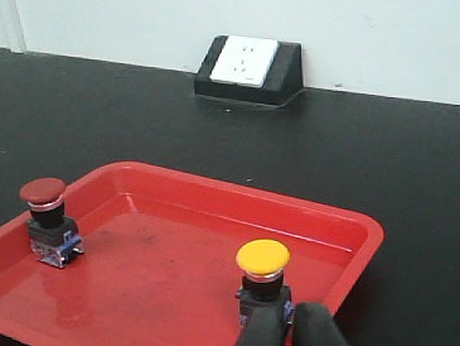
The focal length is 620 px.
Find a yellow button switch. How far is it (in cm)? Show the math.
Position in the image: (264, 256)
Endpoints: (236, 258), (289, 258)
Apparent size = 289 − 236 = 53 px
Actual size ≈ 3.8 cm
Distance = focal length × actual size ÷ apparent size = 620 × 3.8 ÷ 53 = 44.5 cm
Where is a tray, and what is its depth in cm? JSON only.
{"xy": [143, 311], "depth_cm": 52.1}
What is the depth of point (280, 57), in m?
0.937
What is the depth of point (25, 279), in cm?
56.4
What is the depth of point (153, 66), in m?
1.088
